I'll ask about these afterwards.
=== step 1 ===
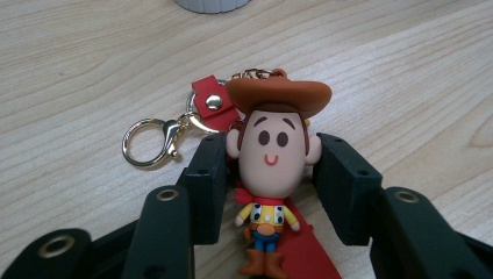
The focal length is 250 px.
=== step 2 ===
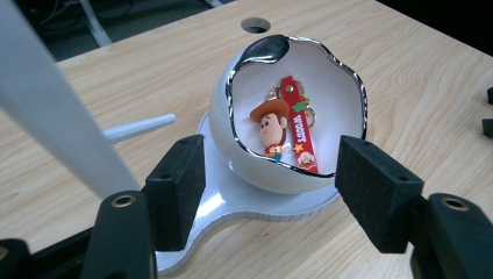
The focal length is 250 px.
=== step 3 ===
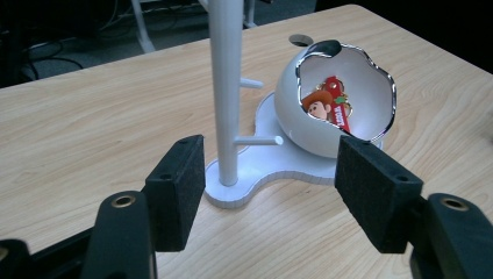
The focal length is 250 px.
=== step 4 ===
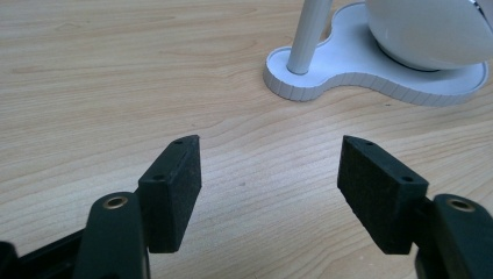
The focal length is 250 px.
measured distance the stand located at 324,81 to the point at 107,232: 20.3 centimetres.
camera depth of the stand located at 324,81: 21.9 centimetres.
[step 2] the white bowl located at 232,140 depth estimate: 17.2 centimetres.
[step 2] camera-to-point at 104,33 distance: 137.1 centimetres.
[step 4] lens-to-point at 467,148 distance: 21.5 centimetres.
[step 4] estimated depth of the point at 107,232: 5.7 centimetres.
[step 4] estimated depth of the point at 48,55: 21.9 centimetres.
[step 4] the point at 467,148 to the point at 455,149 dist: 1.2 centimetres.
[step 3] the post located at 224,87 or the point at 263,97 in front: The post located at 224,87.
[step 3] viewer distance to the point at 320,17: 56.8 centimetres.
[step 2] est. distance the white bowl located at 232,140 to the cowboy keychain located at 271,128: 7.6 centimetres.
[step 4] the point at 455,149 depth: 21.3 centimetres.
